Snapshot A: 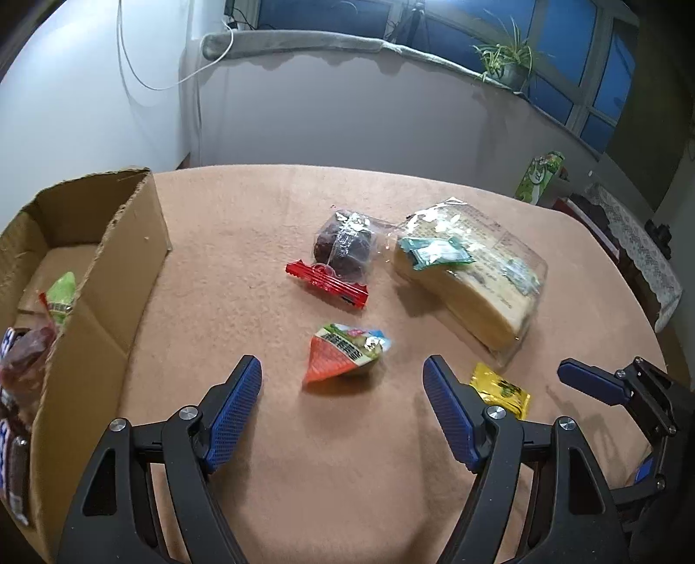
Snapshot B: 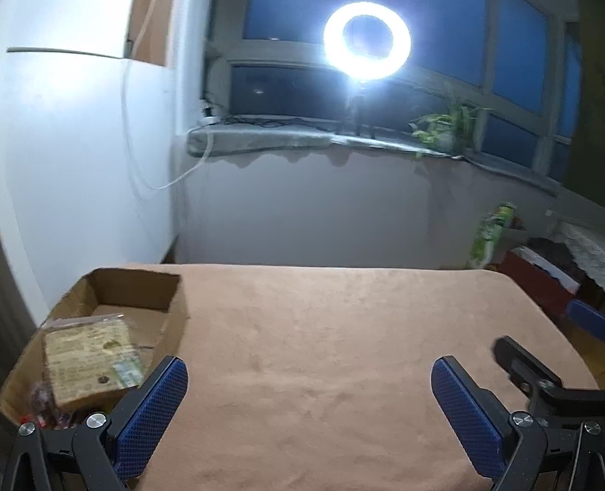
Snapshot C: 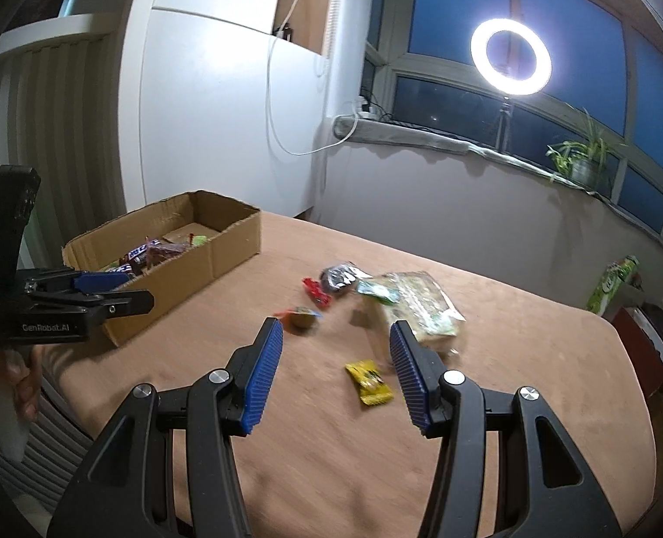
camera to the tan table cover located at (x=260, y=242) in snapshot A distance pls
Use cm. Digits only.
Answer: 18.5
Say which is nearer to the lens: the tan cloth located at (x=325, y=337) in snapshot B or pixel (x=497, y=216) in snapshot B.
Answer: tan cloth located at (x=325, y=337) in snapshot B
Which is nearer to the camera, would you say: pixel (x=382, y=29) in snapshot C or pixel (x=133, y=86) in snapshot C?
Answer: pixel (x=133, y=86) in snapshot C
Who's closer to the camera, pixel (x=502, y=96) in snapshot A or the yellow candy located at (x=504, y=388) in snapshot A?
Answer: yellow candy located at (x=504, y=388) in snapshot A
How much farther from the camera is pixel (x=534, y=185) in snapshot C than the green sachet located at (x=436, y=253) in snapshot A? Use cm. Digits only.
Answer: 44.0
